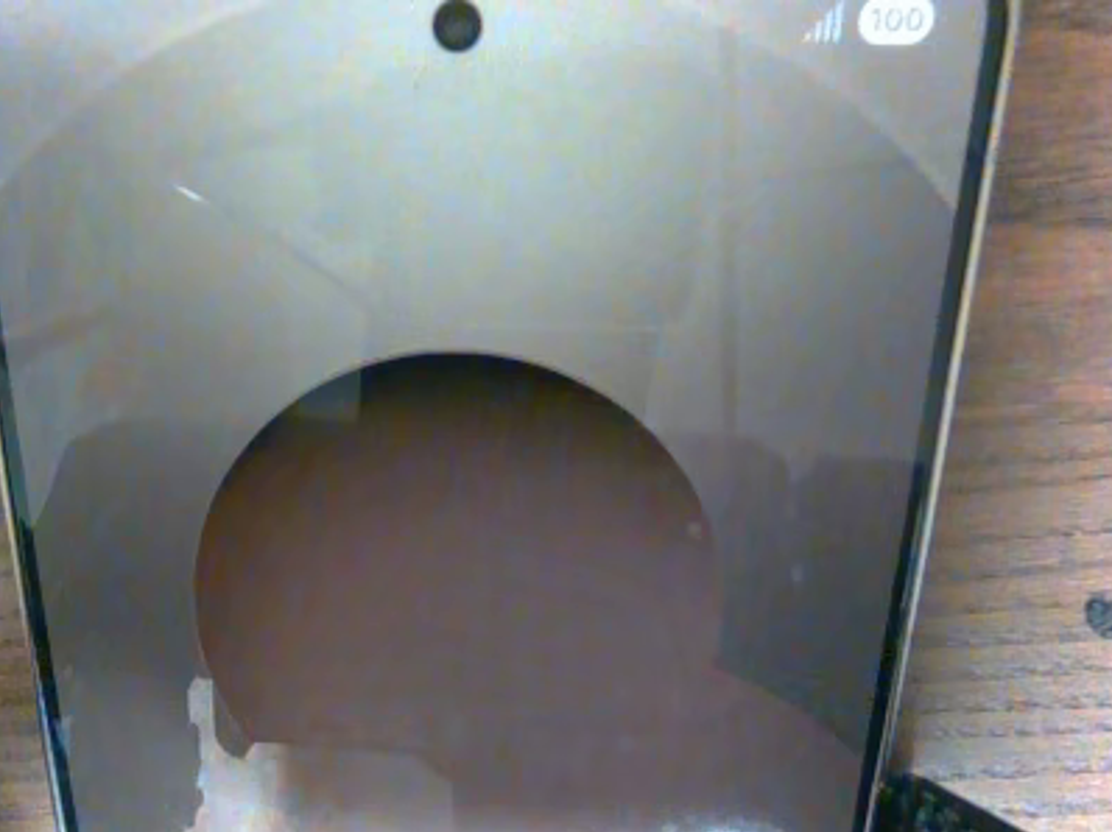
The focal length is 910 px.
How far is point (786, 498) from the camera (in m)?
0.074
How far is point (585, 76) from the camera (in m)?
0.064
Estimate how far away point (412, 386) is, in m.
0.072
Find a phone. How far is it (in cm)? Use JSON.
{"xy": [473, 280], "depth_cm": 6.9}
